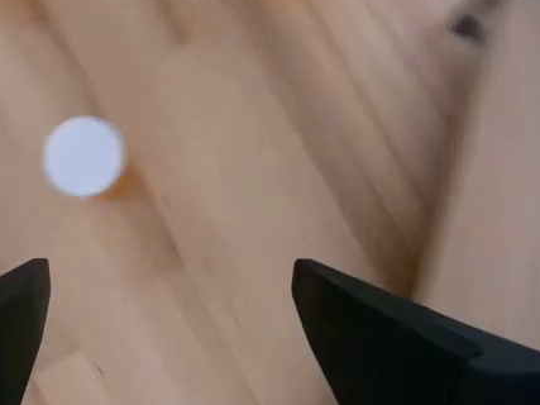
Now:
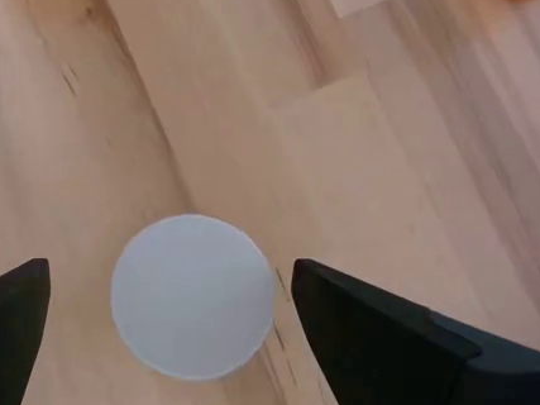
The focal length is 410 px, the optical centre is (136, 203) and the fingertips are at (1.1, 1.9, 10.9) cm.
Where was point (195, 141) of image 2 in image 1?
[106, 83]
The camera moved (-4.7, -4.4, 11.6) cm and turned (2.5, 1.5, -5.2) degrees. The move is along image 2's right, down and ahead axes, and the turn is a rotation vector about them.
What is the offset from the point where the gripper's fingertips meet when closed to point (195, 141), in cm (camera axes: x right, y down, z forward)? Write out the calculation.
Same point in image 1: (106, 83)
Lens distortion: small
Corrected for the turn = (106, 83) rotated by (-2.5, -1.5, 5.2) degrees = (106, 99)
Disparity in x = 106 - 195 = -89 px
Pixels from centre = 106 - 136 = -30 px
Depth = (focal length · move right - pixels from centre · move ahead) / disparity = (410 · (-4.7) - (-30) · 11.6) / (-89) = (-1927 - (-348)) / (-89) = -1579 / (-89) = 17.7 cm
Right of the camera = (x - centre x) · depth / focal length = (195 - 136) · 17.7 / 410 = 2.5 cm
Down from the camera = (y - centre y) · depth / focal length = (141 - 203) · 17.7 / 410 = -2.7 cm
From the fingertips = (right, down, depth) - fingertips = (2.5, -2.7, 17.7) - (1.1, 1.9, 10.9) = (1.4, -4.6, 6.8) cm
Would closing now pinch that exact spot? no
